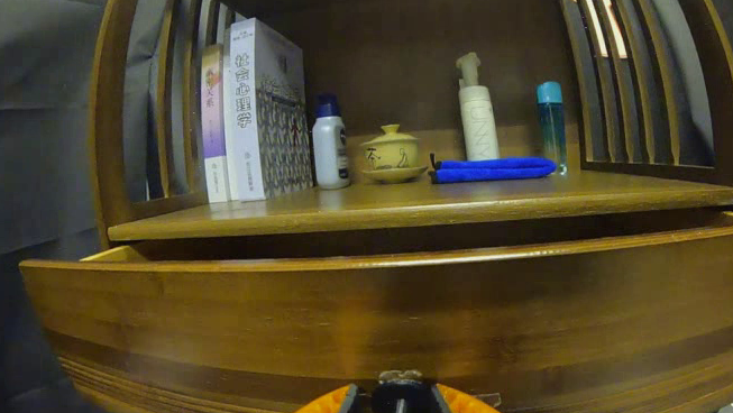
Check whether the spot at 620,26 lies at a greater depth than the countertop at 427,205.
Yes
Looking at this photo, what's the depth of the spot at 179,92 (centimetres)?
39.5
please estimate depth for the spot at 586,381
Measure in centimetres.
11.8
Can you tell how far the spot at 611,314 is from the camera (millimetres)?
114
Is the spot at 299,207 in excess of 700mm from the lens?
No
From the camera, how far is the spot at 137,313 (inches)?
6.0
